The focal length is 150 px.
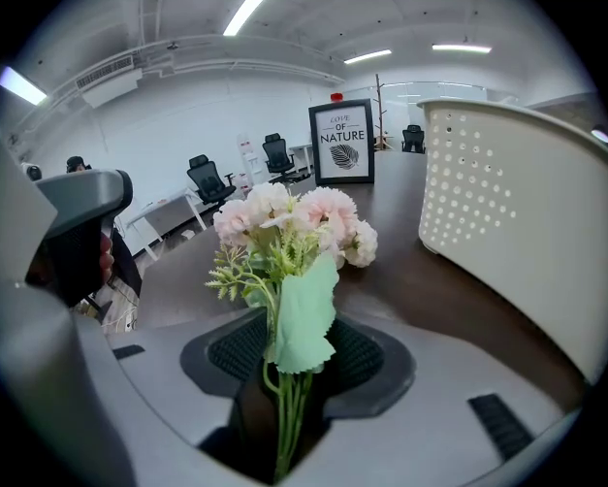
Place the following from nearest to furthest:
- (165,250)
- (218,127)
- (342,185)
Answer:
(342,185) → (165,250) → (218,127)

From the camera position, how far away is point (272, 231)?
0.333 feet

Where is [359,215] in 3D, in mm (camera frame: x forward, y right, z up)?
(223, 88, 44)

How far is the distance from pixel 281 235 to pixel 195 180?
9.213 feet

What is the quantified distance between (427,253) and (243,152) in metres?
3.482

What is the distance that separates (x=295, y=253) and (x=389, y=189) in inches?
11.49

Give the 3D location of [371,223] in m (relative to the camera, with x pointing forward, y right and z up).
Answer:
(0.201, 0.098, 0.028)

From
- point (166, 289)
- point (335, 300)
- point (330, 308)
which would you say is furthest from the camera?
point (166, 289)

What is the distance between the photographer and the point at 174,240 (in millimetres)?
2116

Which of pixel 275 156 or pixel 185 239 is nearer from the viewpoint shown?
pixel 185 239

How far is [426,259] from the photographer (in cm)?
13.2

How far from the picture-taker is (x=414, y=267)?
0.425 ft

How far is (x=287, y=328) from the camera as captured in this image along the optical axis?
7.5 cm

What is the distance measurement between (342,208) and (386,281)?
80mm

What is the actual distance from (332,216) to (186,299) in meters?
0.196

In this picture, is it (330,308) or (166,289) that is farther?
(166,289)

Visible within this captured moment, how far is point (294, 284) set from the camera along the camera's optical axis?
0.085 metres

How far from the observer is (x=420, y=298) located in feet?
0.342

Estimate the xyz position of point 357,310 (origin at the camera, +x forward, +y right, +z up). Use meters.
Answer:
(0.111, 0.044, -0.055)

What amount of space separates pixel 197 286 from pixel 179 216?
3.216 meters

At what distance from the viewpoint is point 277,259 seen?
0.331 feet

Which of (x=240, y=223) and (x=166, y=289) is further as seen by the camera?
(x=166, y=289)

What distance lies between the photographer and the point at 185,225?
8.222 feet
